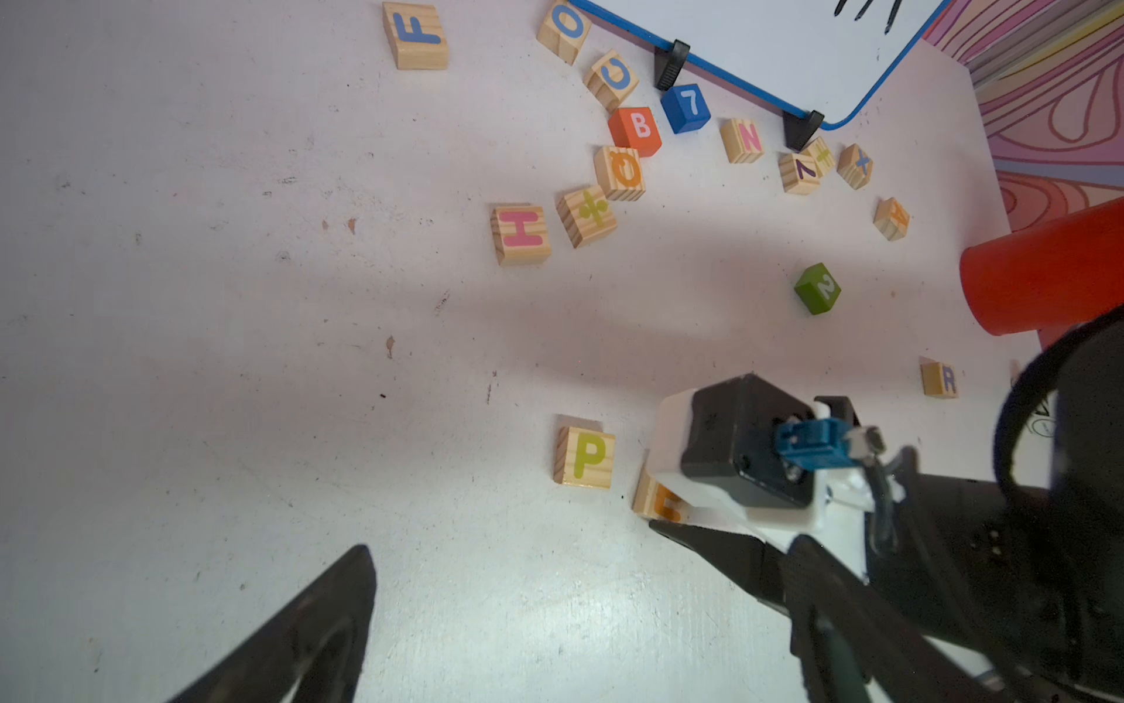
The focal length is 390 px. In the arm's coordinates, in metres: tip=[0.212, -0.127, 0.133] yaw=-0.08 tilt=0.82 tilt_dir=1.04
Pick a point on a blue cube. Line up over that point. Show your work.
Blue cube: at (685, 106)
Where the gripper would land: (463, 508)
Error right in the image ≈ 0.149 m
Error up in the image ≈ 0.268 m
Image right, in the arm's axes = (cos(yaw), sin(yaw)) = (cos(-0.08), sin(-0.08)) = (0.997, -0.080)
Image up, in the arm's axes = (-sin(yaw), cos(yaw)) = (0.080, 0.997)
Move = error right × image right + error up × image up = 0.149 × (0.997, -0.080) + 0.268 × (0.080, 0.997) = (0.170, 0.255) m
New position = tip + move = (0.212, -0.127) + (0.170, 0.255) = (0.382, 0.128) m
Length of the move = √(0.170² + 0.255²) = 0.306 m
Lined up before moving (within 0.02 m)? 0.306 ≥ 0.02, so no
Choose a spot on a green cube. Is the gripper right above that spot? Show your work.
Green cube: at (817, 289)
Where the gripper would land: (463, 508)
Error right in the image ≈ 0.277 m
Error up in the image ≈ 0.147 m
Image right, in the arm's axes = (cos(yaw), sin(yaw)) = (cos(-0.08), sin(-0.08)) = (0.997, -0.080)
Image up, in the arm's axes = (-sin(yaw), cos(yaw)) = (0.080, 0.997)
Move = error right × image right + error up × image up = 0.277 × (0.997, -0.080) + 0.147 × (0.080, 0.997) = (0.288, 0.124) m
New position = tip + move = (0.212, -0.127) + (0.288, 0.124) = (0.500, -0.003) m
Length of the move = √(0.288² + 0.124²) = 0.314 m
Lined up (within 0.02 m)? 0.314 ≥ 0.02, so no
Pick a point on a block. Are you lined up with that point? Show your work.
Block: at (419, 47)
Where the gripper would land: (463, 508)
Error right in the image ≈ -0.042 m
Error up in the image ≈ 0.236 m
Image right, in the arm's axes = (cos(yaw), sin(yaw)) = (cos(-0.08), sin(-0.08)) = (0.997, -0.080)
Image up, in the arm's axes = (-sin(yaw), cos(yaw)) = (0.080, 0.997)
Move = error right × image right + error up × image up = -0.042 × (0.997, -0.080) + 0.236 × (0.080, 0.997) = (-0.023, 0.239) m
New position = tip + move = (0.212, -0.127) + (-0.023, 0.239) = (0.189, 0.112) m
Length of the move = √((-0.023)² + 0.239²) = 0.240 m
Lined up (within 0.02 m)? 0.240 ≥ 0.02, so no
